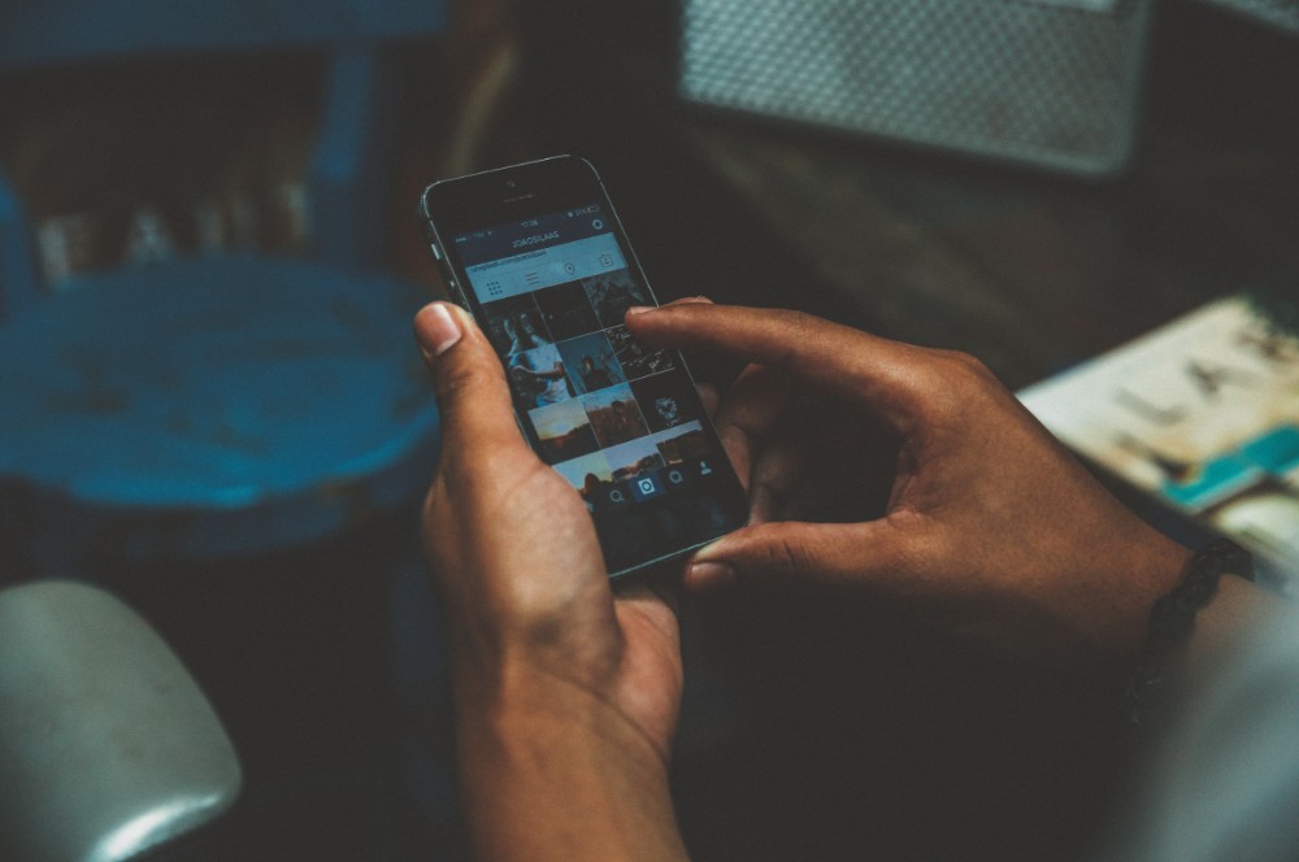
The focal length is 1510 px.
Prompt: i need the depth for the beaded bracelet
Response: 41.6 cm

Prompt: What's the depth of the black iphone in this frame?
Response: 43.4 cm

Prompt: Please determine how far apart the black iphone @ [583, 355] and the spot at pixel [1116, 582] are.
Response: 16.7 cm

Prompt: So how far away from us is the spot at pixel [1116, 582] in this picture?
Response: 43.5 cm

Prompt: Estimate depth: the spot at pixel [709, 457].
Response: 45.4 cm

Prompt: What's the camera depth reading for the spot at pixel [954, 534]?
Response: 43.2 cm

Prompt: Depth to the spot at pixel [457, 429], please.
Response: 41.2 cm

